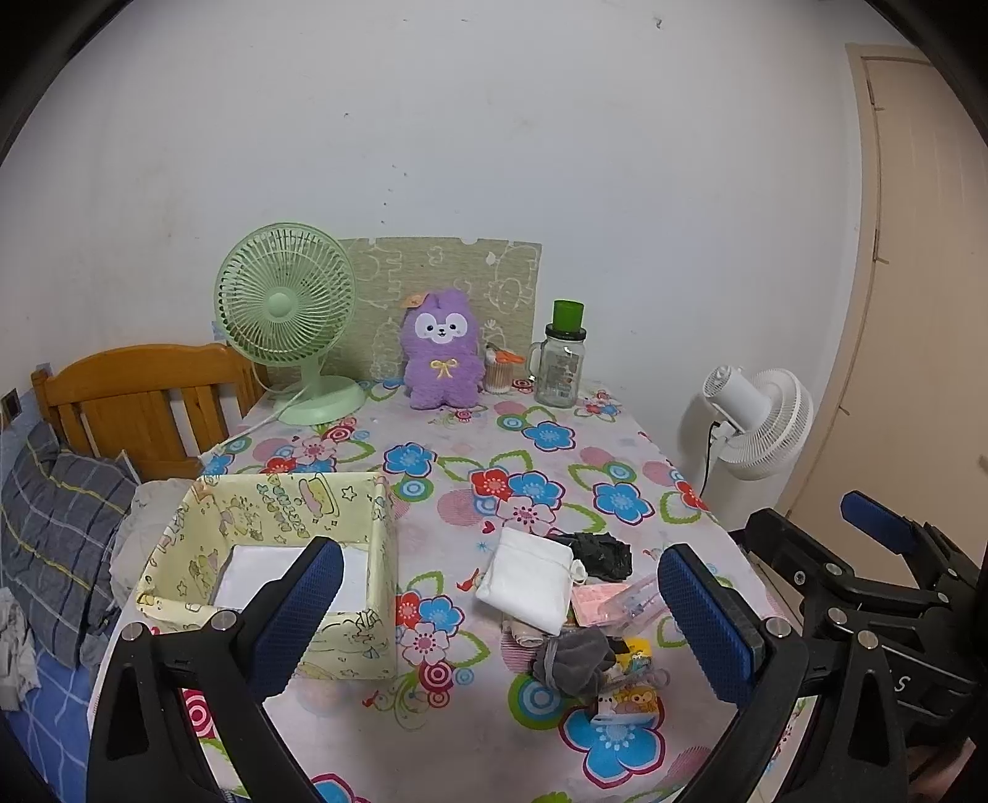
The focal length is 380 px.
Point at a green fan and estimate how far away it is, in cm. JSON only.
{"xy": [286, 288], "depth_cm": 42.5}
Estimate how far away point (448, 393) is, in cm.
64.0
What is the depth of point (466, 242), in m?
0.649
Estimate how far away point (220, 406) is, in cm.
69.5
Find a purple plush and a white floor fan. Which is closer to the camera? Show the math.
Purple plush: at (444, 369), depth ≈ 62.7 cm
White floor fan: at (766, 411), depth ≈ 71.0 cm
Compare the depths: 62.7 < 71.0
Answer: purple plush
